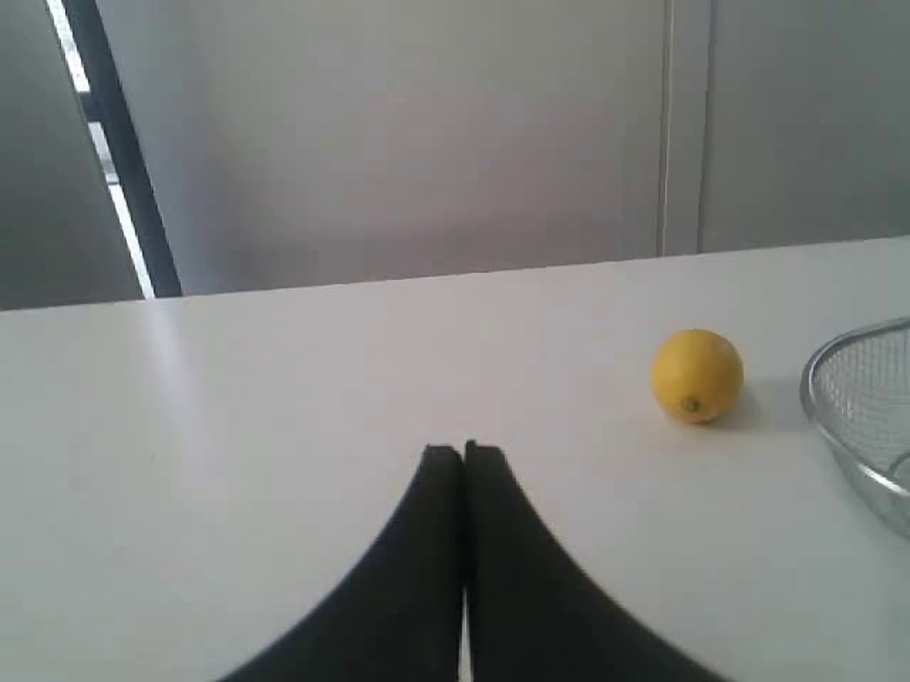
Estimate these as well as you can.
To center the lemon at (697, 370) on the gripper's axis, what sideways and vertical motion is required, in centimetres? The gripper should go 15.1 cm to the right and 11.8 cm down.
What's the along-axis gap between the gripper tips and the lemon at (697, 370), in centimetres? About 29.7 cm.
